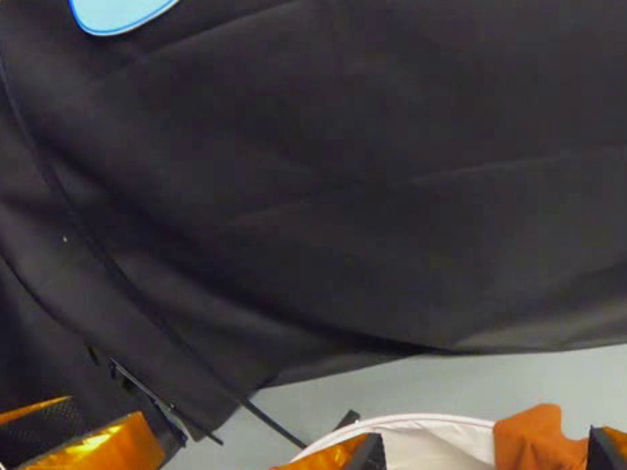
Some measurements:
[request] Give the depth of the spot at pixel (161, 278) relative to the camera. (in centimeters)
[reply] 90.1 centimeters
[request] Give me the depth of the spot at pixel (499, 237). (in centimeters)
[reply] 63.4 centimeters
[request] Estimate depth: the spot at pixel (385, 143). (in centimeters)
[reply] 58.2 centimeters
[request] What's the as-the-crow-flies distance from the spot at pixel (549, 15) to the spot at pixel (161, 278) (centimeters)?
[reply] 88.3 centimeters
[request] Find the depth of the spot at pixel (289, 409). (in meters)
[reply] 1.107 meters
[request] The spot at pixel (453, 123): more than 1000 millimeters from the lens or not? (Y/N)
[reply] N
